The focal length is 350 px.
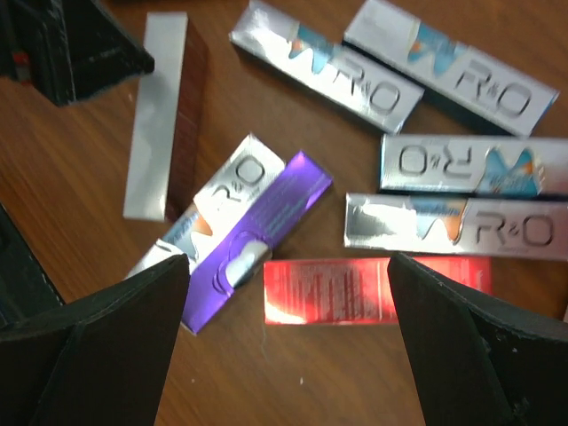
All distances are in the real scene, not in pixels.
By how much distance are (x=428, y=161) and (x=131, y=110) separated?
315 millimetres

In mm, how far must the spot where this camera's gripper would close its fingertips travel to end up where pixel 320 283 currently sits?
164

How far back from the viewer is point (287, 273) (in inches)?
12.24

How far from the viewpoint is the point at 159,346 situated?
4.58 inches

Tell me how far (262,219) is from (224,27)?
0.224 metres

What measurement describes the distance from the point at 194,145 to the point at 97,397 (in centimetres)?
31.2

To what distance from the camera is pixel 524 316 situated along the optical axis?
0.080 metres

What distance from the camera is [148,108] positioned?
320mm

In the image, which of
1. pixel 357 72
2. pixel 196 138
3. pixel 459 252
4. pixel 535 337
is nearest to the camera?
pixel 535 337

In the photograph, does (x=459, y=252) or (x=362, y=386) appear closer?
(x=459, y=252)

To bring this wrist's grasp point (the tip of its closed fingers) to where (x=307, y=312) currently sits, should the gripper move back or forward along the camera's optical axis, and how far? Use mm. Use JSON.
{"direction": "forward", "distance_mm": 156}

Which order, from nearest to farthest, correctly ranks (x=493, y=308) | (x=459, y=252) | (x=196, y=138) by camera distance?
1. (x=493, y=308)
2. (x=459, y=252)
3. (x=196, y=138)

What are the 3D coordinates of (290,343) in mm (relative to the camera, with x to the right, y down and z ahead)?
(0, 124, 346)

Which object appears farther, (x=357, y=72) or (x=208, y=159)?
(x=208, y=159)

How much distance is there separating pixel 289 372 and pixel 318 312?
84 mm

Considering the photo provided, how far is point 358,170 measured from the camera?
0.349m

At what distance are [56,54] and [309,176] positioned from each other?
194mm

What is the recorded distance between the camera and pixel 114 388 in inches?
3.45

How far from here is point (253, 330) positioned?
351mm

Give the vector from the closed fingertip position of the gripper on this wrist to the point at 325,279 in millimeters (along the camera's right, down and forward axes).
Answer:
(31, 35, 157)

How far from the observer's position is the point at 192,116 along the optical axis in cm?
35.0

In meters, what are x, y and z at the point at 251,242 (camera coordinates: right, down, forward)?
(-0.035, 0.022, 0.310)

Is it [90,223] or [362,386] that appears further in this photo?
[90,223]

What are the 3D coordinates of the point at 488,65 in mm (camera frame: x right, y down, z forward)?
(173, -134, 302)

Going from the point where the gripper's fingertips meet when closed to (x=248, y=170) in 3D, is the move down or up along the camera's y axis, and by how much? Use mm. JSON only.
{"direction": "up", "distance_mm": 62}

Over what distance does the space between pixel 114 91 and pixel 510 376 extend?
437 millimetres

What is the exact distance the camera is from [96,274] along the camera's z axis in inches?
14.78
